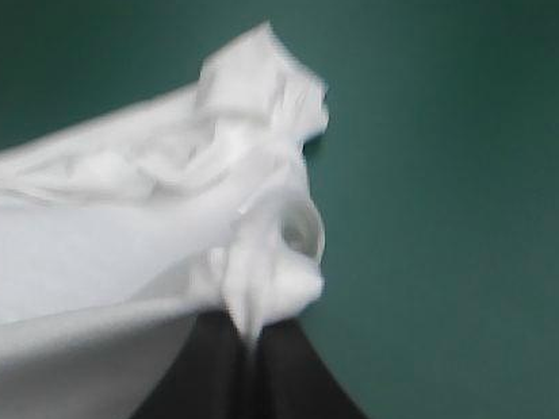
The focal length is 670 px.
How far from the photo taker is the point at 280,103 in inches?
23.17

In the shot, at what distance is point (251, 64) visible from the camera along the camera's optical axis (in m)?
0.607

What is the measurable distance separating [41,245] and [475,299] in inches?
13.13

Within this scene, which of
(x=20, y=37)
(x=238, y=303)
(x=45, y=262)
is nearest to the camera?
(x=238, y=303)

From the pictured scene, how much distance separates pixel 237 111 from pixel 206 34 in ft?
0.365

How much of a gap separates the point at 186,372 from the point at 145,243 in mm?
414

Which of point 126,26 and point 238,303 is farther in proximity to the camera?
point 126,26

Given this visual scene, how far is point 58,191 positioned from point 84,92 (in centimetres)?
11.3

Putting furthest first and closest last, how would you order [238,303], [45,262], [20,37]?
[20,37], [45,262], [238,303]

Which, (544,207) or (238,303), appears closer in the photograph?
(238,303)

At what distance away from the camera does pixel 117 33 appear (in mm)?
626

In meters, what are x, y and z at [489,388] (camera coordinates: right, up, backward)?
(0.151, -0.130, -0.505)

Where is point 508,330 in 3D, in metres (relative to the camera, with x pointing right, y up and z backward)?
(0.173, -0.091, -0.527)

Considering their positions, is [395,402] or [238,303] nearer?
[238,303]

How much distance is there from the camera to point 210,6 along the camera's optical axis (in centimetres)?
64.9

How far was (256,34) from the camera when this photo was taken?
0.626 meters

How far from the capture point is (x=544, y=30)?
66.8cm

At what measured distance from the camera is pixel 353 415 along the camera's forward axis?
0.085 metres

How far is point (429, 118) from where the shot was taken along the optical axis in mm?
612

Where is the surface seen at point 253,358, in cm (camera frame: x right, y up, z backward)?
(-0.4, -2.3, -10.4)

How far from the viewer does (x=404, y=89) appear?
2.045 ft

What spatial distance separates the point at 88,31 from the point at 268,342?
1.911 ft

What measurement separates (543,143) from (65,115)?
0.423 m
